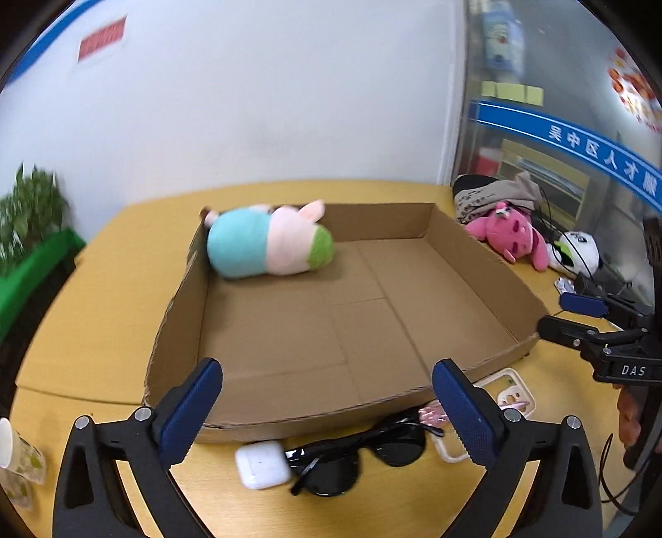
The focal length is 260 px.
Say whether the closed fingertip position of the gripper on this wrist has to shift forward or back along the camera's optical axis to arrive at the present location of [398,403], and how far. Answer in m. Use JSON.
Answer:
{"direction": "forward", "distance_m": 0.044}

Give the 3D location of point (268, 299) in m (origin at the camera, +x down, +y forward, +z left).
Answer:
(0.021, 0.338, 0.080)

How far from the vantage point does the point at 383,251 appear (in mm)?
458

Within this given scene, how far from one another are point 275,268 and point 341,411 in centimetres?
24.1

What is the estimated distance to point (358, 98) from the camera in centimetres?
71.2

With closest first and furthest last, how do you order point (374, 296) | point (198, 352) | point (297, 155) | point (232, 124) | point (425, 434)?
point (425, 434)
point (198, 352)
point (374, 296)
point (232, 124)
point (297, 155)

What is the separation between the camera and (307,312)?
324mm

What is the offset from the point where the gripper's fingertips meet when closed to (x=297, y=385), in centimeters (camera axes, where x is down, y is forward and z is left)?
(6.7, 11.2, 3.1)

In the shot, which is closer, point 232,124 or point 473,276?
point 473,276

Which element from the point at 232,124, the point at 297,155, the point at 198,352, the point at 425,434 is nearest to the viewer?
the point at 425,434

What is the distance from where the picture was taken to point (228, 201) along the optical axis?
66.7 centimetres

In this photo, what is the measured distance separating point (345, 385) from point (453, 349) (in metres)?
0.148

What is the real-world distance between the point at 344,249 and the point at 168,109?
758 millimetres

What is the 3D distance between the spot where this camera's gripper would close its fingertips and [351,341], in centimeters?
16.7

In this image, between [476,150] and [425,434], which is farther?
[476,150]

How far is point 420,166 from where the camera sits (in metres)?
0.929

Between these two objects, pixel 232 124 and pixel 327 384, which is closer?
pixel 327 384

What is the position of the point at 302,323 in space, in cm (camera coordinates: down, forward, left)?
(4.8, 30.9, 3.1)

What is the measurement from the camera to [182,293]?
245mm

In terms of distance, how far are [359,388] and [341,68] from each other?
3.020ft

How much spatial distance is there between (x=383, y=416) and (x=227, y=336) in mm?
196

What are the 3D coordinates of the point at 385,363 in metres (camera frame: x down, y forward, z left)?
(0.088, 0.269, -0.064)

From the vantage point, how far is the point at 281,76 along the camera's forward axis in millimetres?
607

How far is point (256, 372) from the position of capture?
24.9 cm

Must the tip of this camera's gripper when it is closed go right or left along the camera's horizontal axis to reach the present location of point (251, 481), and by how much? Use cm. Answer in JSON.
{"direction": "left", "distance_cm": 6.0}

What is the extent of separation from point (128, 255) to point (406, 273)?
0.566m

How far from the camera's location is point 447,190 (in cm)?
91.9
